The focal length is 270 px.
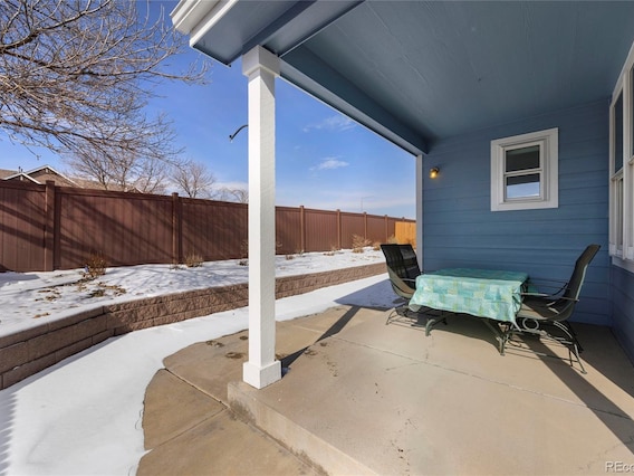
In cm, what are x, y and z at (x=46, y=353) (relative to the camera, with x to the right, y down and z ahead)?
(-238, 102, 244)

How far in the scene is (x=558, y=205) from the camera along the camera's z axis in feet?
11.1

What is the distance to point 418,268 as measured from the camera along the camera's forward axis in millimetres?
4294

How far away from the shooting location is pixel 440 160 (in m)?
4.37

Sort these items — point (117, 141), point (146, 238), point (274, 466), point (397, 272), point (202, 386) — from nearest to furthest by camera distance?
point (274, 466)
point (202, 386)
point (397, 272)
point (117, 141)
point (146, 238)

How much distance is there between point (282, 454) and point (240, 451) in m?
0.24

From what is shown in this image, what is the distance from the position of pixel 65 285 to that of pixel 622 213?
22.3 ft

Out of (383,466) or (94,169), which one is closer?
(383,466)

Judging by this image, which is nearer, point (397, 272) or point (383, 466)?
point (383, 466)

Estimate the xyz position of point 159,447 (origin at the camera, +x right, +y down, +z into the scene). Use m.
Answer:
(-0.91, 1.21, 1.59)

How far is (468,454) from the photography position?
1269 mm

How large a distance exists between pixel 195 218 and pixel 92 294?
3.11 m

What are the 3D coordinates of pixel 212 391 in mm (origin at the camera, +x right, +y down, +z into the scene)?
(-807, 1192, 2127)

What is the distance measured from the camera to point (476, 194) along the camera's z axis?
4002 millimetres

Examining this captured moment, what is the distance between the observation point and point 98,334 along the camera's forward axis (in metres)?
2.98

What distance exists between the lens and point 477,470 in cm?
118

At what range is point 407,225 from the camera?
14200 millimetres

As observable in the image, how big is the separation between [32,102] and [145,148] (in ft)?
4.69

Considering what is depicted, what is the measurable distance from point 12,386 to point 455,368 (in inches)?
138

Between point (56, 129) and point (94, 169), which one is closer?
point (56, 129)

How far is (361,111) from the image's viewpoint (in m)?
3.02

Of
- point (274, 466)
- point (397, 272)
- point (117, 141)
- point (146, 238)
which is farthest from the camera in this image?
point (146, 238)

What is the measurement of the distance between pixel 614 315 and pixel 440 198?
2.41 metres
